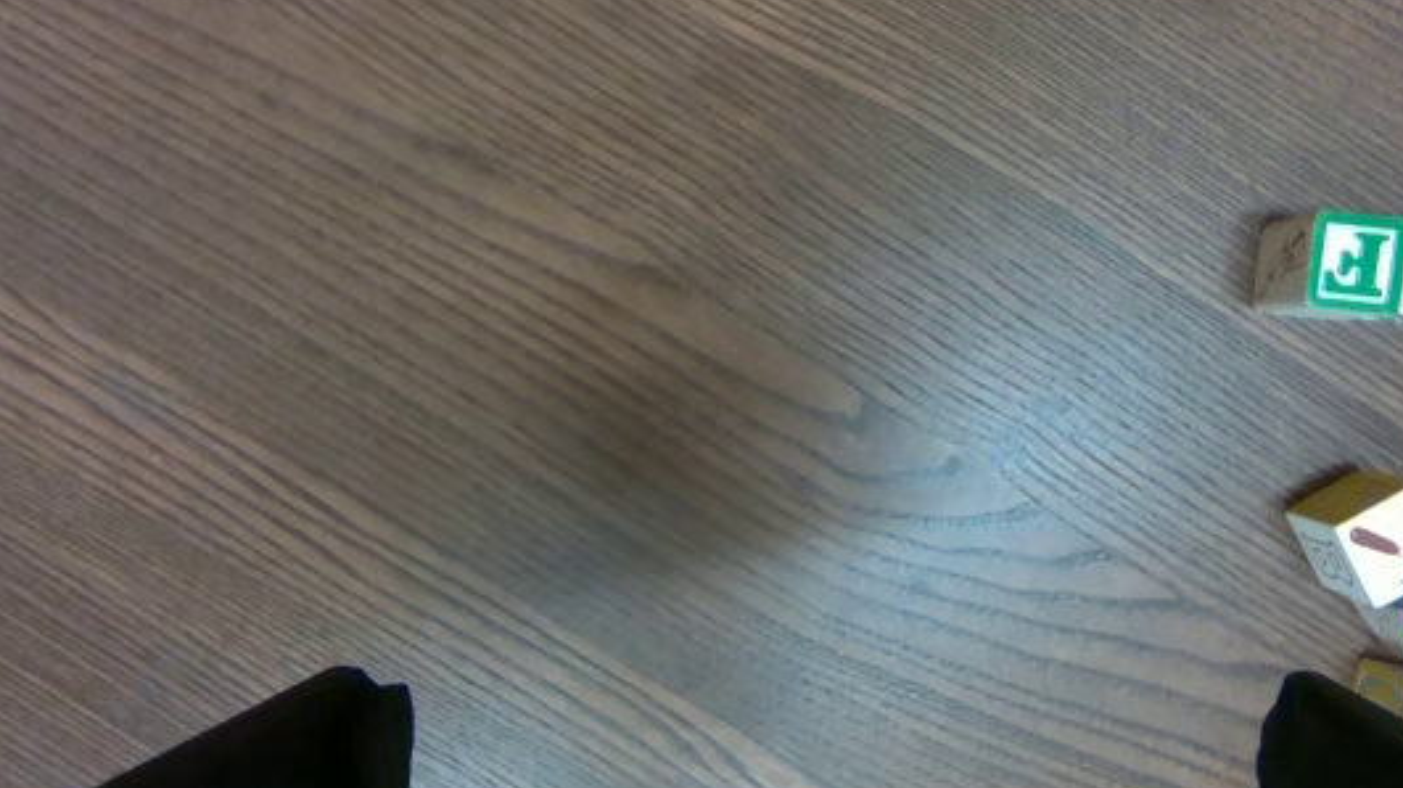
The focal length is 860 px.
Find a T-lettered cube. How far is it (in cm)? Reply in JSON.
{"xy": [1367, 524], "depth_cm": 27.0}
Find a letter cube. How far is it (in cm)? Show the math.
Location: (1348, 265)
Opposite edges: (1377, 315), (1380, 217)
Size in the image = sqrt((1380 - 1377)^2 + (315 - 217)^2) = 98 px
Real size ≈ 3.0 cm
Distance = focal length * real size / size in the image = 860 * 3.0 / 98 = 26.3 cm
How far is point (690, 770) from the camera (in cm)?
30.1
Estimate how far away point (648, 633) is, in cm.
29.8
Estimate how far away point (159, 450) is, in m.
0.290
